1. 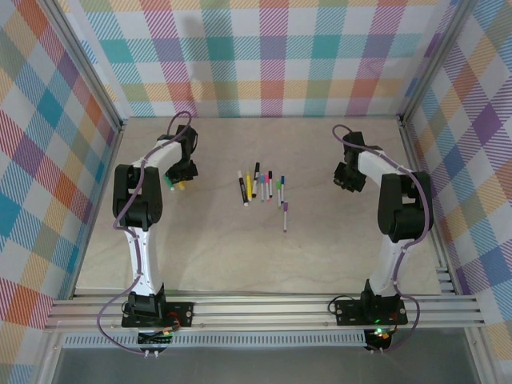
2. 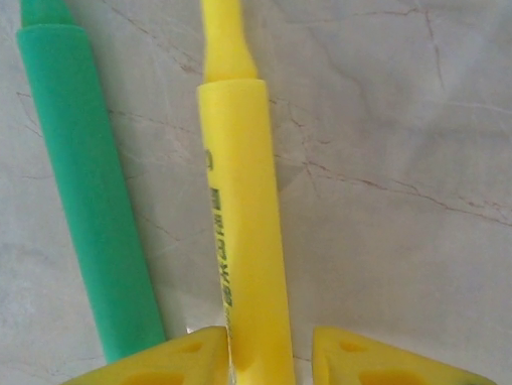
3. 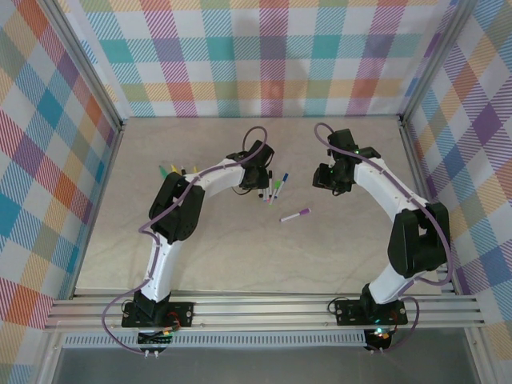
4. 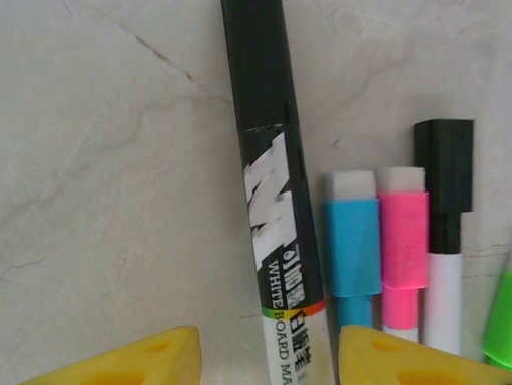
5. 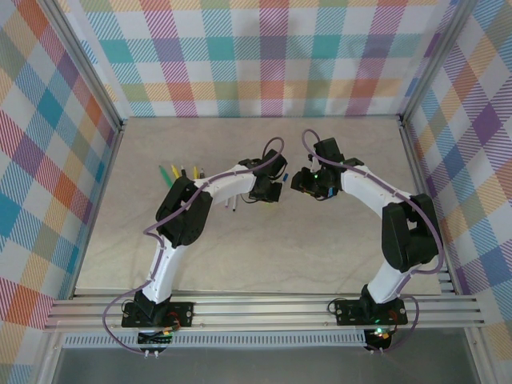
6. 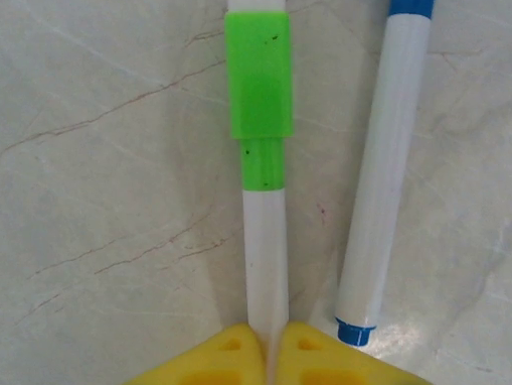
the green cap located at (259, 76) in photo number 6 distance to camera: 7.8cm
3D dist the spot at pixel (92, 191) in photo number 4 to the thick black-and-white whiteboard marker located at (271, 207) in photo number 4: 4.6cm
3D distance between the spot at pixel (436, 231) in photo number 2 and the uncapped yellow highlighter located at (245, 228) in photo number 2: 4.5cm
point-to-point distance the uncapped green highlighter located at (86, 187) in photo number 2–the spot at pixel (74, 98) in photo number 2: 2.0cm
